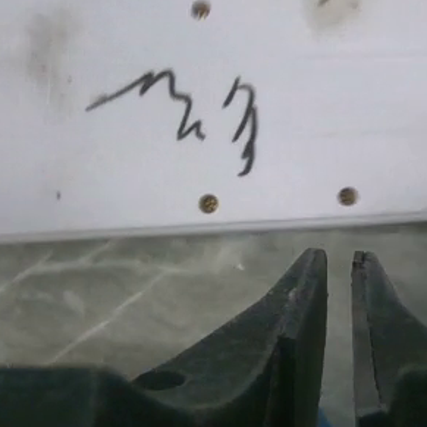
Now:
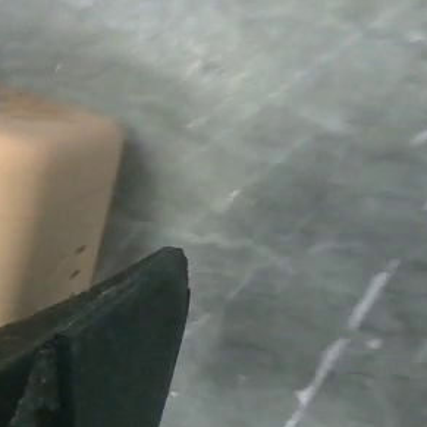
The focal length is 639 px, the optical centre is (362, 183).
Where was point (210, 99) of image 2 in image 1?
hidden
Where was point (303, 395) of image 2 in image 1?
out of view
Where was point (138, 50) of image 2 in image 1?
hidden
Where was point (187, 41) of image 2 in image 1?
hidden
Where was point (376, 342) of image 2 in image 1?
out of view
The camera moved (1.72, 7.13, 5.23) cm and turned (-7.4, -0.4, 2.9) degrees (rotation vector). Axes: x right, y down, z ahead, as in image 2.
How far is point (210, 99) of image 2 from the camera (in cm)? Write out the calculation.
Match in image 1: hidden, so can't triangulate
Estimated depth ~ 17.6 cm
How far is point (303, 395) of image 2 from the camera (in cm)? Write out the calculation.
Match in image 1: out of view, so can't triangulate
Estimated depth ~ 18.4 cm
